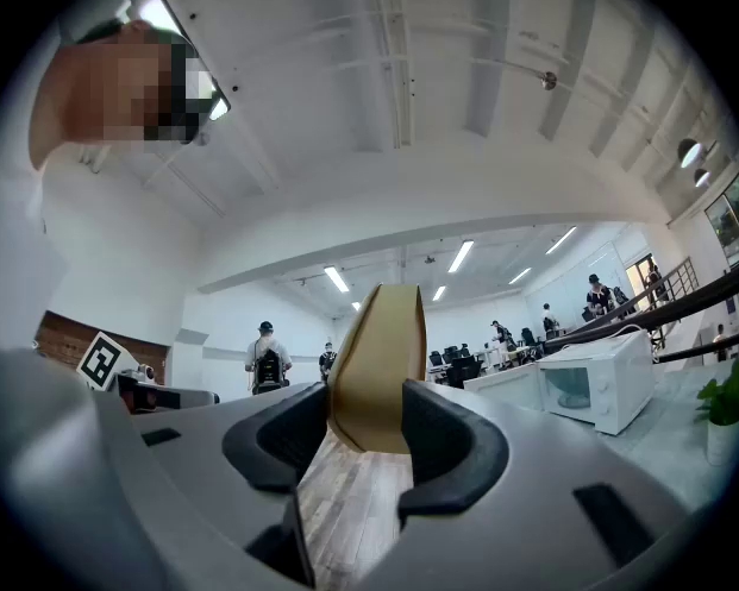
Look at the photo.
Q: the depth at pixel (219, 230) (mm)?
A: 1896 mm
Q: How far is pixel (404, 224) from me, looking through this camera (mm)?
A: 1494 mm
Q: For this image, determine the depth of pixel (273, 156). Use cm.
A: 172.0 cm
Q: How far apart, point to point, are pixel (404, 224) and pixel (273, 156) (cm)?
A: 185.9 cm
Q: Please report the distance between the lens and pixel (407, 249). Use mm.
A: 4128 mm
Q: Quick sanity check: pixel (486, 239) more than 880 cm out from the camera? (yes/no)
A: No
